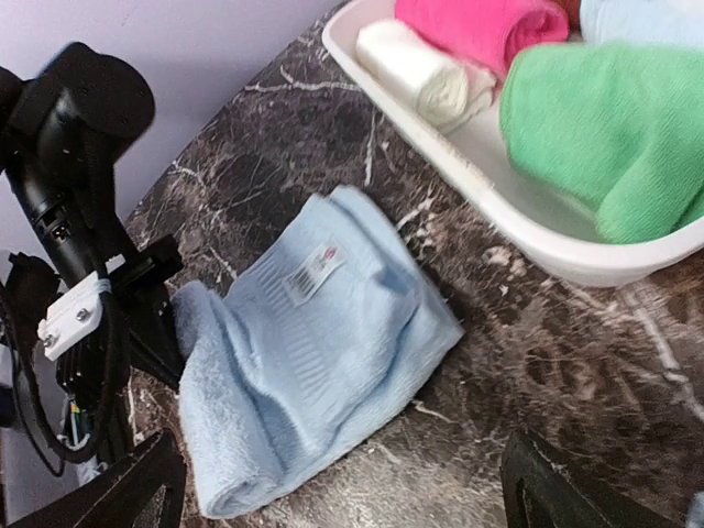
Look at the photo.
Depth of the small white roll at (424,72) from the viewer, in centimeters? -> Around 23 cm
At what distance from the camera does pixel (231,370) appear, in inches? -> Around 9 in
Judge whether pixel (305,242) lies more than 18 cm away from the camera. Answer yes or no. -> Yes
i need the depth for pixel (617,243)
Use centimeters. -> Around 12 cm
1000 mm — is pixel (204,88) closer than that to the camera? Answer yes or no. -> Yes
